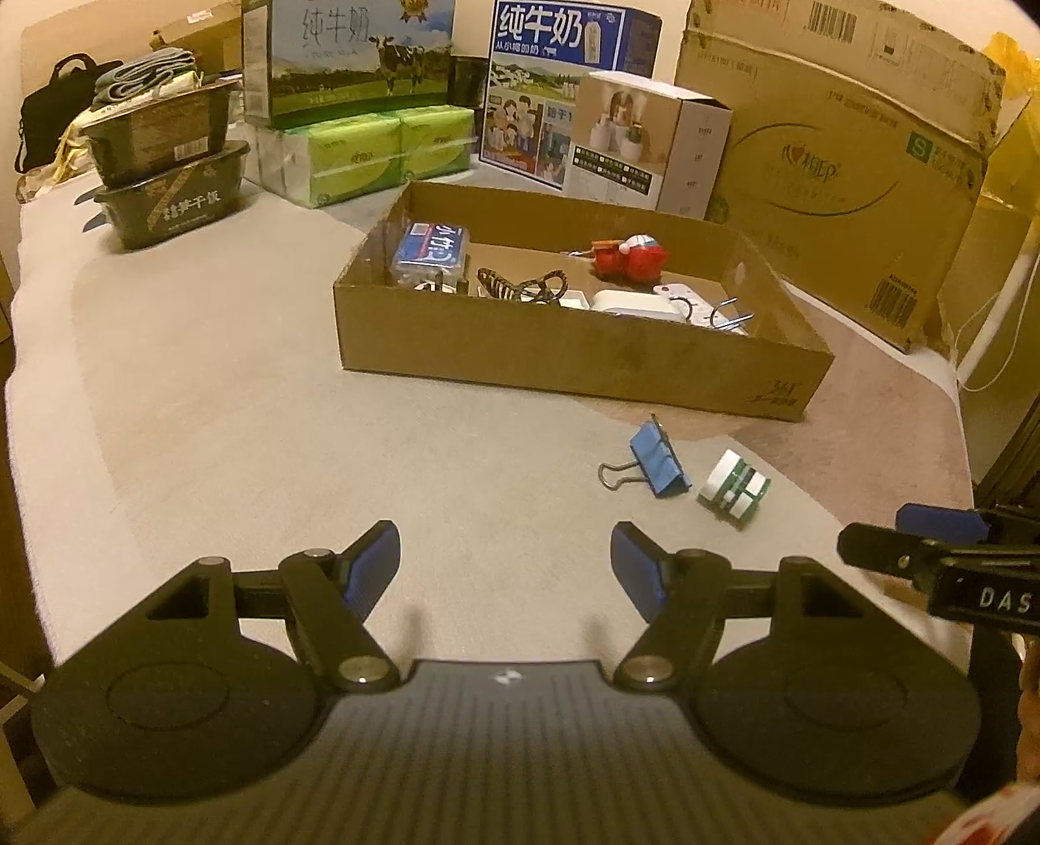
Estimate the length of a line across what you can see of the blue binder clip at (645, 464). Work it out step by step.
Physical span ≈ 4.4 cm
Edge pixels: (606, 486), (673, 450)
Apparent span = sqrt((673 - 606)^2 + (486 - 450)^2) = 76 px
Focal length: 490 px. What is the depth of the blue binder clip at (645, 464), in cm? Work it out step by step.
Distance from the camera = focal length * physical span / apparent span = 490 * 4.4 / 76 = 28.4 cm
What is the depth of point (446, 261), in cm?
36.6
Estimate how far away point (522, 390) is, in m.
0.314
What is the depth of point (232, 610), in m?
0.069
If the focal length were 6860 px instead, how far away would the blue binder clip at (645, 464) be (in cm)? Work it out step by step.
Distance from the camera = focal length * physical span / apparent span = 6860 * 4.4 / 76 = 397.2 cm
